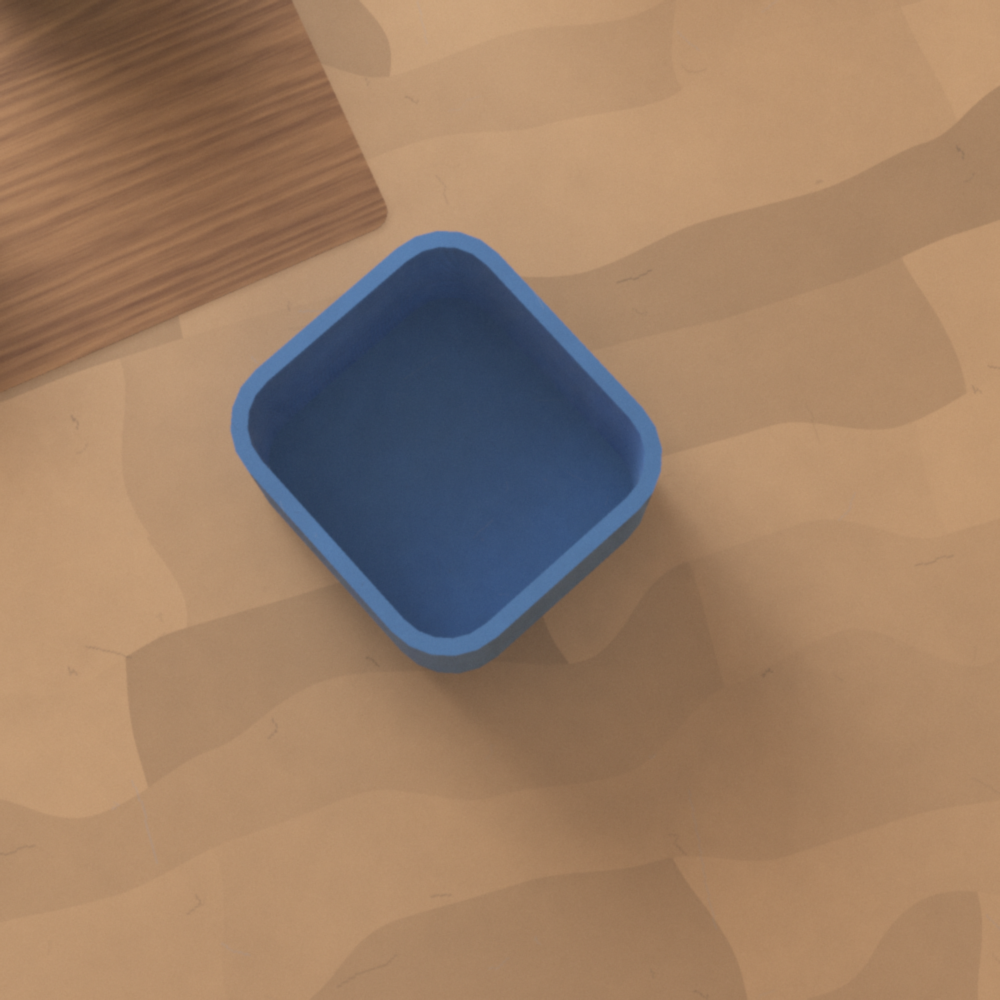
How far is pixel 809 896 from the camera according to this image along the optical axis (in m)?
0.790

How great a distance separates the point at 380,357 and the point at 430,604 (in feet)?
0.340

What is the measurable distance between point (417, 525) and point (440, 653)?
9.2cm

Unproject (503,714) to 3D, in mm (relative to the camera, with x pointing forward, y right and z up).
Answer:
(802, 1, -85)

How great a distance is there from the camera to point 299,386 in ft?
2.595

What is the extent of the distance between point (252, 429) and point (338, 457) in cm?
6.3

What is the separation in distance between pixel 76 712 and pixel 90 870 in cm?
6.2

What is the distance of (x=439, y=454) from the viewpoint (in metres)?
0.817

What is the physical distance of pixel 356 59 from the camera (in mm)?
850

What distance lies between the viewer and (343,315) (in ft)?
2.479

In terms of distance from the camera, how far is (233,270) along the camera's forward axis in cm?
83.3

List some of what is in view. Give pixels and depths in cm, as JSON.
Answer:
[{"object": "bin", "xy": [448, 450], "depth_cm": 81.8}]

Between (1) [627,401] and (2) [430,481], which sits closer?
(1) [627,401]

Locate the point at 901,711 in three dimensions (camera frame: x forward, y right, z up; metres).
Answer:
(0.802, 0.159, -0.084)

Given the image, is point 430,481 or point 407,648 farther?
point 430,481

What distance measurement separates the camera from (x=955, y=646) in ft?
2.647

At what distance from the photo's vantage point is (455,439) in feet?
2.685
